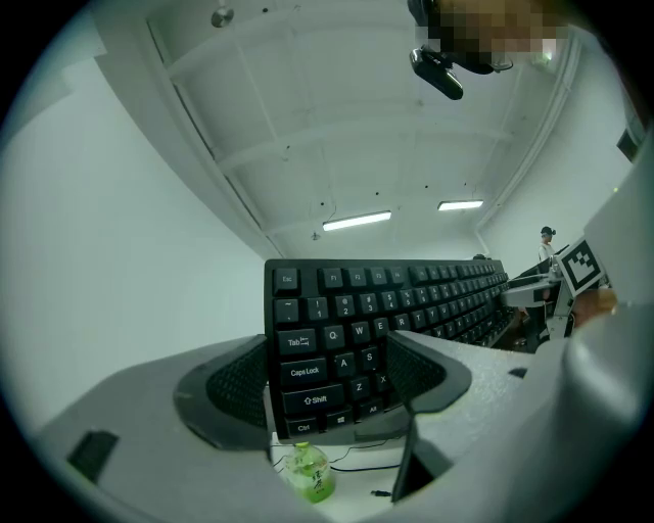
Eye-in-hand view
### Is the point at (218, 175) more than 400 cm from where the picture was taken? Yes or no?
no

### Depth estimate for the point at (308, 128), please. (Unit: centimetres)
161.8 cm

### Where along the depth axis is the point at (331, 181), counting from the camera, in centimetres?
248.3 cm

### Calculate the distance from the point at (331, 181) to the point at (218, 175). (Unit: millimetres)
1781 mm

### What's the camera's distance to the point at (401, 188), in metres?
2.698 m

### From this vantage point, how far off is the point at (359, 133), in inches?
66.7 in

